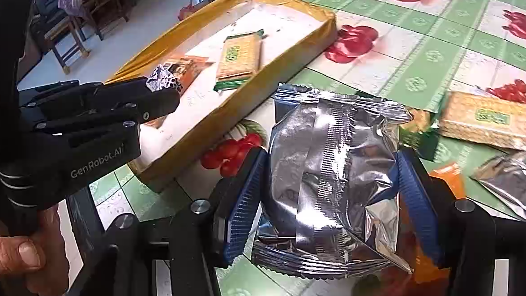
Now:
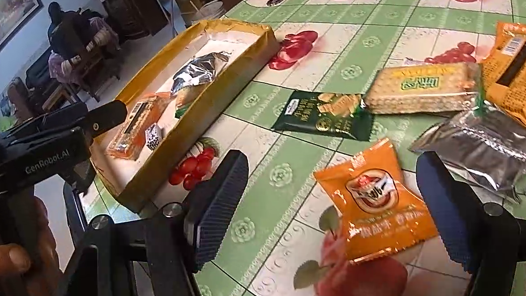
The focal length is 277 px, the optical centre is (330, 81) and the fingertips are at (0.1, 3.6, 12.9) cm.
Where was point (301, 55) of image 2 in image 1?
[361, 52]
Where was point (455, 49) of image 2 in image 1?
[512, 85]
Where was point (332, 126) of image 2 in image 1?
[401, 140]
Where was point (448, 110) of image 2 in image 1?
[511, 147]
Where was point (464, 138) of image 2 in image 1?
[522, 177]
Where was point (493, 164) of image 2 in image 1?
out of view
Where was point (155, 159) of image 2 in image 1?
[189, 138]
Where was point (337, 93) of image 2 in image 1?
[405, 105]
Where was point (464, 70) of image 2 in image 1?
out of view
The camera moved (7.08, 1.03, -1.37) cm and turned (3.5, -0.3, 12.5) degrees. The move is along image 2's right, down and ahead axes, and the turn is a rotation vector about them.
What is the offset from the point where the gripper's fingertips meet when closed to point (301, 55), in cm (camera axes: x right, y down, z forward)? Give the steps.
In image 1: (361, 52)
Lens distortion: small
With the camera's turn undone = (361, 52) rotated by (-3.5, 0.3, -12.5) degrees = (357, 63)
Shift in x = 357 - 301 = 56 px
Pixels from centre = 357 - 330 = 27 px
Depth = (focal length * move right - pixels from centre * move ahead) / shift = (277 * 7.08 - 27 * (-1.37)) / 56 = (1961.16 - (-36.99)) / 56 = 1998.15 / 56 = 35.7 cm
Right of the camera = (x - centre x) * depth / focal length = (301 - 330) * 35.7 / 277 = -3.7 cm
Down from the camera = (y - centre y) * depth / focal length = (55 - 81) * 35.7 / 277 = -3.4 cm
Offset = (right, down, depth) - fingertips = (-3.7, -3.4, 35.7) - (0.1, 3.6, 12.9) = (-3.8, -7.0, 22.8) cm
Between the fingers? no
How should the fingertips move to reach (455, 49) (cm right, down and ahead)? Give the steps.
In image 1: (512, 85)
Lens distortion: too large to triangulate
Depth by eye ~ 28.3 cm
Right of the camera ~ 13.8 cm
Down from the camera ~ -3.5 cm
Offset = (right, down, depth) - fingertips = (13.8, -3.5, 28.3) - (0.1, 3.6, 12.9) = (13.7, -7.1, 15.4) cm
Between the fingers? no
